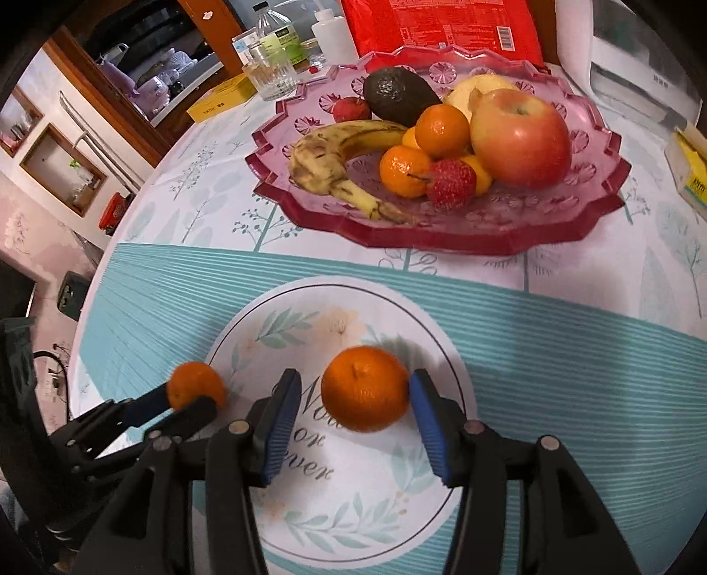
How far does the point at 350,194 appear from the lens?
132 mm

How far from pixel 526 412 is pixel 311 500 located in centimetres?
13.8

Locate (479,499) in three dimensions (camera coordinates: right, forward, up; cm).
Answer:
(3.0, 4.7, -4.7)

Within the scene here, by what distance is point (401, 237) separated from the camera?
0.336 ft

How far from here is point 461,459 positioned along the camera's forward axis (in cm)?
6.5

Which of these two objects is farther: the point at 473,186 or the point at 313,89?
the point at 313,89

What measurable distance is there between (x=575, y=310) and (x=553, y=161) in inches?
3.63

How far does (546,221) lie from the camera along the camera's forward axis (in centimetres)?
9.1

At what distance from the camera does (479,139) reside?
0.127m

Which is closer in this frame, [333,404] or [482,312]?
[333,404]

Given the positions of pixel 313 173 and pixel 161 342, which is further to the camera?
pixel 161 342

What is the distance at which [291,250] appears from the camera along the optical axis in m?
0.207

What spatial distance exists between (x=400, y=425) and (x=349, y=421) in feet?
0.123

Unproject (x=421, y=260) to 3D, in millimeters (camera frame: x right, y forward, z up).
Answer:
(44, 172, 29)

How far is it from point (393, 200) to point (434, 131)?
0.057 meters

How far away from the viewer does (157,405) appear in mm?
148

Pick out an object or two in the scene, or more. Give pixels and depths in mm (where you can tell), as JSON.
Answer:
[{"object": "banana", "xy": [336, 150], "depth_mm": 148}, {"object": "avocado", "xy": [398, 95], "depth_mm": 174}, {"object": "pink fruit tray", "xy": [597, 208]}, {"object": "apple", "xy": [522, 137], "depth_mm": 104}]

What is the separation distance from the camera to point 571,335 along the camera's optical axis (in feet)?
0.413
